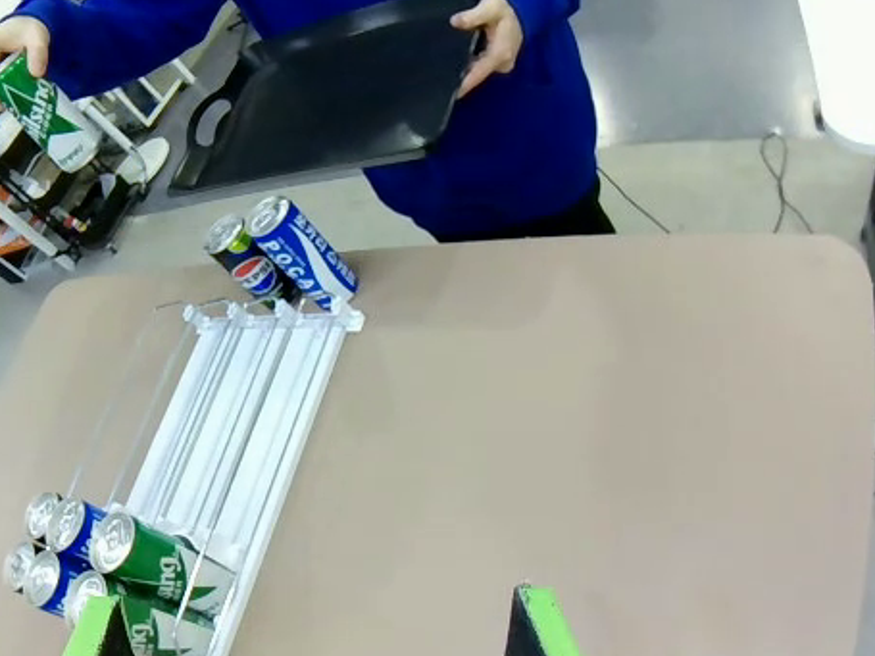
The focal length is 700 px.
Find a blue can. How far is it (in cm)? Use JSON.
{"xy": [283, 233], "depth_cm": 65.0}
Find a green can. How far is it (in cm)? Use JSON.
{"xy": [129, 551], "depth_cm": 51.4}
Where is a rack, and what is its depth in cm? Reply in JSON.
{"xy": [220, 464], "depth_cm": 70.4}
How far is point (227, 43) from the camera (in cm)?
368.0
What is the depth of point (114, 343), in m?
0.949
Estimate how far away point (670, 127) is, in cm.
177.1
